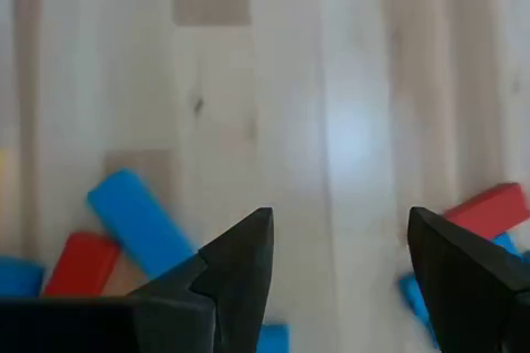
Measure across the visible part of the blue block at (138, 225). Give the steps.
True span ~ 2.7 cm
Endpoints: (120, 240), (161, 208)
Span in pixels = sqrt((161 - 120)**2 + (240 - 208)**2) = 52 px
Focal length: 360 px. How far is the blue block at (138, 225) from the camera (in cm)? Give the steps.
Depth = focal length * true span / span in pixels = 360 * 2.7 / 52 = 18.7 cm
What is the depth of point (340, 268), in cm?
22.4
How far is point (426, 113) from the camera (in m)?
0.237
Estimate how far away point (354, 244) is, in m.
0.226
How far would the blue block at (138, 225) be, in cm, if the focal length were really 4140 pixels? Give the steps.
Depth = focal length * true span / span in pixels = 4140 * 2.7 / 52 = 215.0 cm
